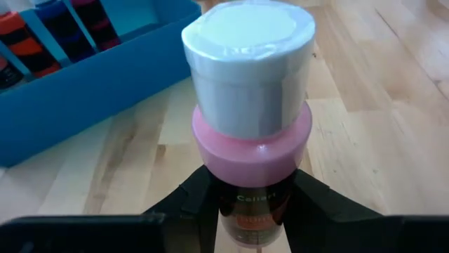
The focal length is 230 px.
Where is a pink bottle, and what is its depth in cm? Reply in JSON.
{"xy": [248, 41], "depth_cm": 3.9}
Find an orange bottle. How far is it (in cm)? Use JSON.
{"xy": [19, 39], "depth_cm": 26.1}
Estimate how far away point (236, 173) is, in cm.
5.4
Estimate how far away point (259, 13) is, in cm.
4.6
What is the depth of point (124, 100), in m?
0.236
